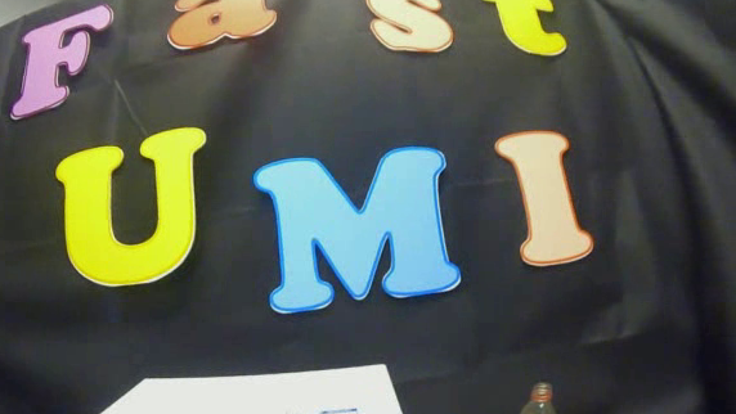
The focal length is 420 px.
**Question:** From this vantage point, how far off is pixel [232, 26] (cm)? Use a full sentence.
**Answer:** The distance from the camera to pixel [232, 26] is 74.2cm.

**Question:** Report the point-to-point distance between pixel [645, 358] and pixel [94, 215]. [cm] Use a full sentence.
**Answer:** Pixel [645, 358] and pixel [94, 215] sit about 117.1cm from each other.

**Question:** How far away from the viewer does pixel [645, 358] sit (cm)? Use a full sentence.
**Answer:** In camera coordinates, pixel [645, 358] has a depth of 69.5cm.

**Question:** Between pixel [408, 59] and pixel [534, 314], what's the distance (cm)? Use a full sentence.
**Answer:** In the real scene, pixel [408, 59] and pixel [534, 314] are separated by 60.6cm, point to point.

